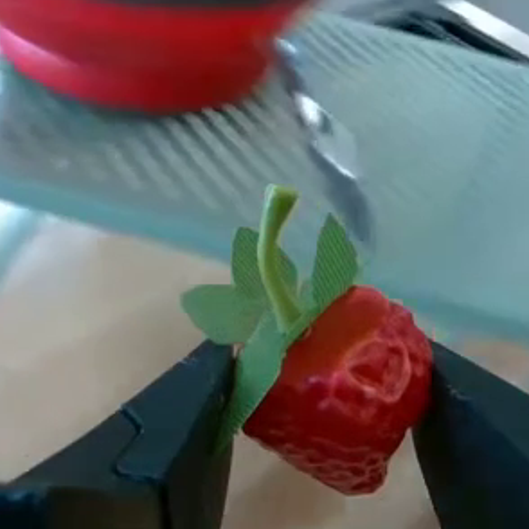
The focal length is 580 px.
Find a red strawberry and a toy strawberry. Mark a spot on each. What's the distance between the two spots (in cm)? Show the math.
Red strawberry: pixel (333, 418), depth ≈ 8.5 cm
Toy strawberry: pixel (333, 380), depth ≈ 8.4 cm
Offset across the image ≈ 0.6 cm
Depth offset = 8.5 − 8.4 = 0.1 cm
Distance = √(offset across the image² + depth offset²) = √(0.6² + 0.1²) = 0.6 cm
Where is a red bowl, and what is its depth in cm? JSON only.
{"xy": [141, 38], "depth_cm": 21.4}
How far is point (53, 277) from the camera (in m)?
0.386
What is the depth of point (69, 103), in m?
0.257
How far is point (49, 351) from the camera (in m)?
0.349
